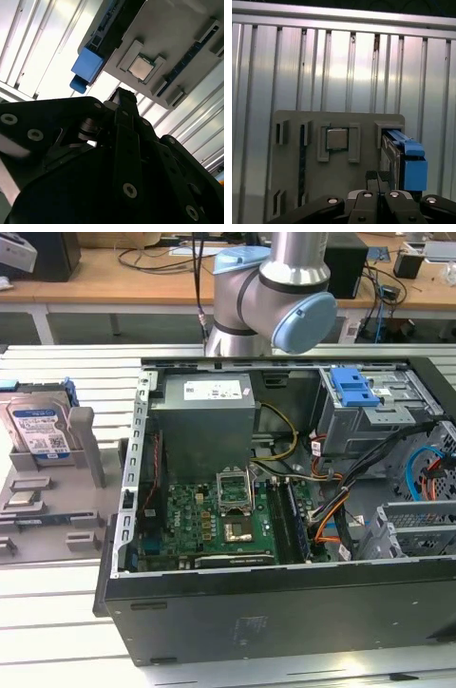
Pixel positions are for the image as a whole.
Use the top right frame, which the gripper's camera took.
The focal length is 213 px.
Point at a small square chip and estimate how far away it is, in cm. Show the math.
Position in the image: (337, 139)
Endpoints: (337, 128), (337, 150)
Size in pixels = 150 - 128 = 22 px
Physical size ≈ 3.4 cm
Depth = focal length · physical size / size in pixels = 213 · 3.4 / 22 = 32.9 cm
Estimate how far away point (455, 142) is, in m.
0.35
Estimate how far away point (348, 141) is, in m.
0.33
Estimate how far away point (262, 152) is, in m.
0.34
